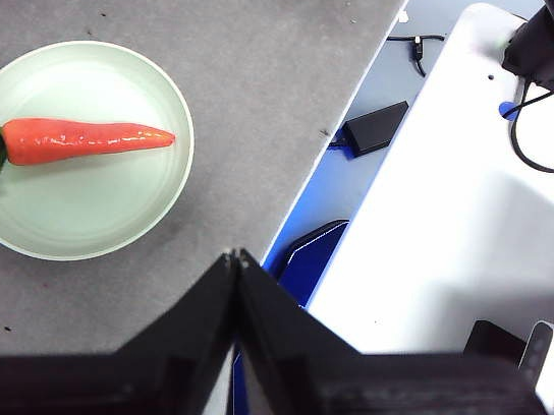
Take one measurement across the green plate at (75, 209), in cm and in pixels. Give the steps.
True size: about 19.8 cm
Edges: (71, 260), (85, 40)
Apparent size = sqrt((85 - 71)^2 + (260 - 40)^2) = 220 px
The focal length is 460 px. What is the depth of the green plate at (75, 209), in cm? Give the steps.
Distance from the camera = focal length * true size / apparent size = 460 * 19.8 / 220 = 41.4 cm
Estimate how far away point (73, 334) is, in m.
0.375
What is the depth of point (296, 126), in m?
0.434
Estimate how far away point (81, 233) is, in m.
0.387
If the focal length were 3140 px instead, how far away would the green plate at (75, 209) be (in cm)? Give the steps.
Distance from the camera = focal length * true size / apparent size = 3140 * 19.8 / 220 = 282.6 cm
